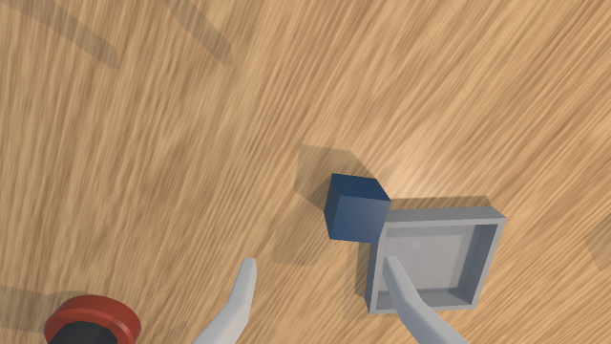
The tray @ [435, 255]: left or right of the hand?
Right.
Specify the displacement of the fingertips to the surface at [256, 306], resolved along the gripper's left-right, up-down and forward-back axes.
Left by 0.061 m, down by 0.166 m and forward by 0.127 m.
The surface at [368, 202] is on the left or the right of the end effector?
Right.
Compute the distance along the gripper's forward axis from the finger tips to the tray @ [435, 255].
0.129 m.
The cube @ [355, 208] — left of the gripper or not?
No.
